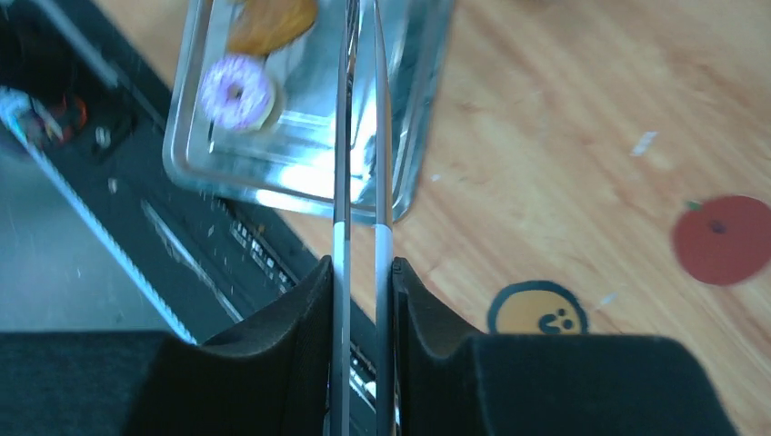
Query: position of the donut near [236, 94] wrt camera, x right, y down, z forward, units centimeters?
Result: [-13.6, -11.4, 36.7]
